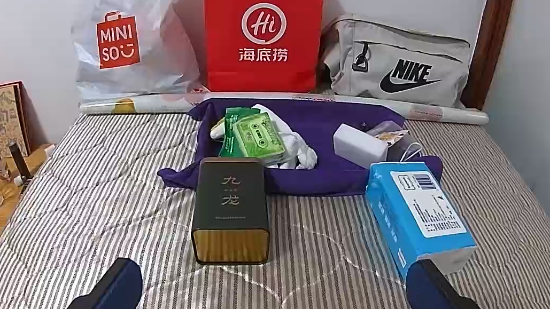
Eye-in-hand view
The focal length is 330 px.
Question: If someone looks at this photo as it is, which side, left or right, should they search for the blue tissue pack at (417, 219)?
Answer: right

Question: To swap the blue tissue pack at (417, 219) and the green packet at (257, 137), which way should someone at the camera slide the green packet at (257, 137), right or left?
Answer: right

